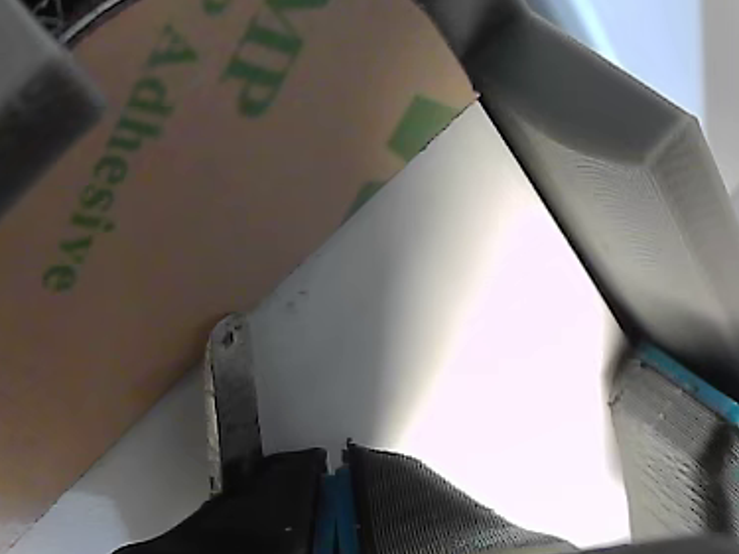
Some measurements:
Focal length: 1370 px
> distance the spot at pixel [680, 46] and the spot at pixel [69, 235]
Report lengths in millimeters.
around 221 millimeters
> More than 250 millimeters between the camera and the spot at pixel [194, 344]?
no
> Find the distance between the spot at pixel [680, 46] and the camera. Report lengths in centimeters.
around 29.4 centimeters
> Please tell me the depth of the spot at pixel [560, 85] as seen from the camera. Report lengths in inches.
around 4.6 inches
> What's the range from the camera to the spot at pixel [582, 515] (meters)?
around 0.167 meters
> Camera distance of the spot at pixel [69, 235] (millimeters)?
around 99 millimeters
